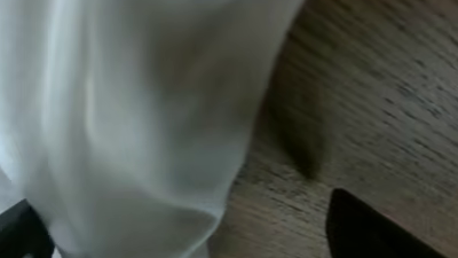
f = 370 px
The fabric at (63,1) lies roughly 5.9 centimeters from the fingertips.
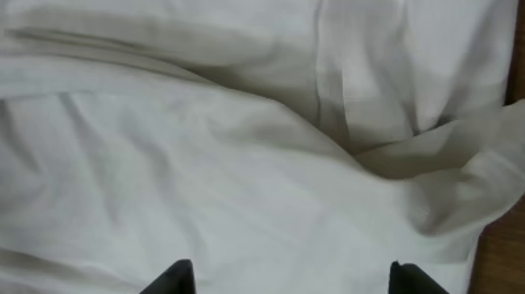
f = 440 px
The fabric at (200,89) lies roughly 13.8 centimeters from the fingertips.
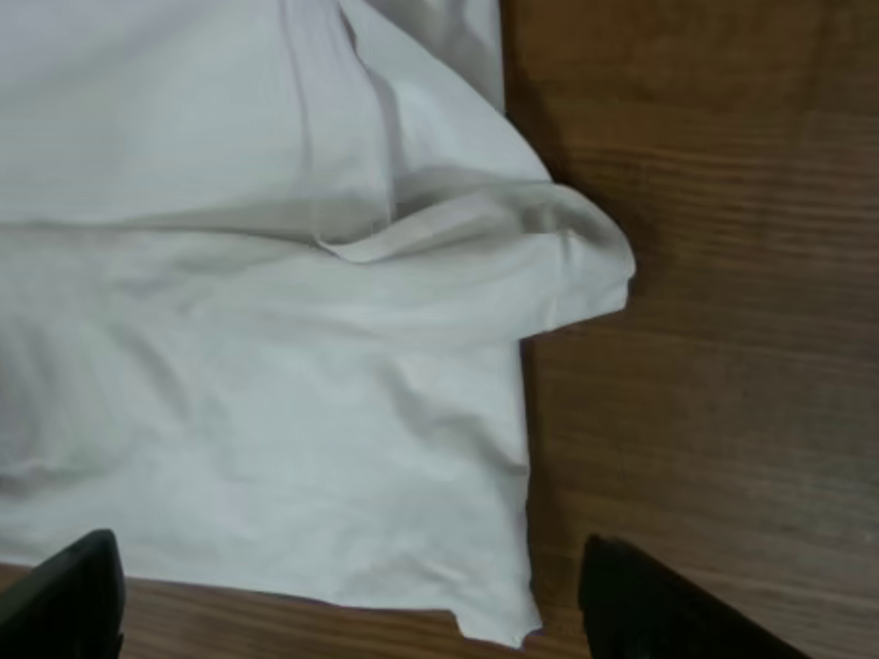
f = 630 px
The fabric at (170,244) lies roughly 18.3 centimeters from the fingertips.
